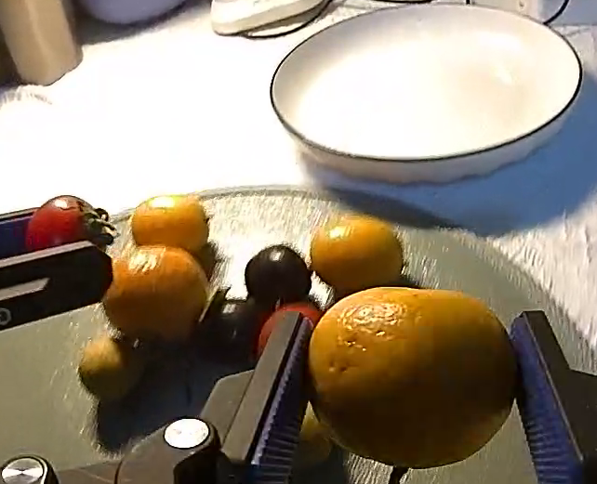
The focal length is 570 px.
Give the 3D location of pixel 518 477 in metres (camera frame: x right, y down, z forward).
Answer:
(0.068, 0.079, 0.166)

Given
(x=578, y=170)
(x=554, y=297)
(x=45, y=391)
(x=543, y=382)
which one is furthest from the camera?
(x=578, y=170)

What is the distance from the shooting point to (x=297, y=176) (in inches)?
12.08

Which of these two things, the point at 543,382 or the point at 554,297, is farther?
the point at 554,297

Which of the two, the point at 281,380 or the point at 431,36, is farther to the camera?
the point at 431,36

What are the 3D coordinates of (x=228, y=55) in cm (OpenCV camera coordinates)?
(-5.8, -14.3, 42.9)

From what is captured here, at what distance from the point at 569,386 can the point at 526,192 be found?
0.194m

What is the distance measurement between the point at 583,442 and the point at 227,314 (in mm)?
159

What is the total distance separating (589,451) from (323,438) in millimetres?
119

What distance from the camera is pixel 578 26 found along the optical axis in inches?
14.37

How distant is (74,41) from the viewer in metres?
0.460

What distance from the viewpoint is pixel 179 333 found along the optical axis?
219mm

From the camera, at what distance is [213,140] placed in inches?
13.65

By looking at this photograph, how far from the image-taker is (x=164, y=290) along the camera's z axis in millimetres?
215

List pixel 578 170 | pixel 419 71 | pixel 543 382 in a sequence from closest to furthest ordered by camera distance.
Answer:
1. pixel 543 382
2. pixel 578 170
3. pixel 419 71

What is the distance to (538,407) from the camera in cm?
8.8

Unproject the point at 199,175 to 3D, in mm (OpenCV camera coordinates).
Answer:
(-58, -37, 326)

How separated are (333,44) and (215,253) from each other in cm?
17.4

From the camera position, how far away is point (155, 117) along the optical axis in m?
0.381

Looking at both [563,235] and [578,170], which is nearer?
[563,235]

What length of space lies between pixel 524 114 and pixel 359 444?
0.807 ft

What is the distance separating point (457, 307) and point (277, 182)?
0.211 meters

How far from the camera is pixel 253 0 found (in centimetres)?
46.6
